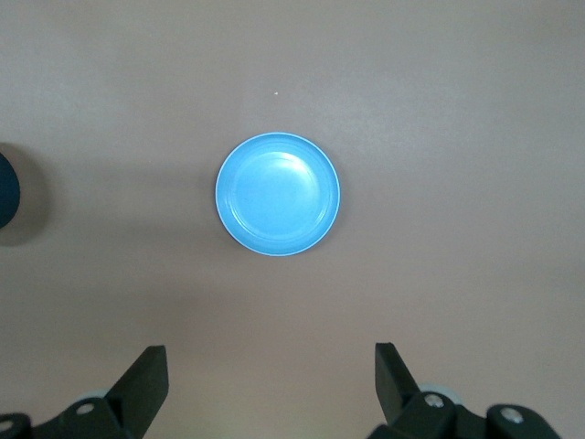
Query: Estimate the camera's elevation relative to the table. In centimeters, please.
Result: Roughly 57.9 cm
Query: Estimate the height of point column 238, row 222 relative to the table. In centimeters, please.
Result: Roughly 1.5 cm
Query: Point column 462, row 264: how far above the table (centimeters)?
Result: Roughly 0.0 cm
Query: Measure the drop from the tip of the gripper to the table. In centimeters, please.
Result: Roughly 43.1 cm
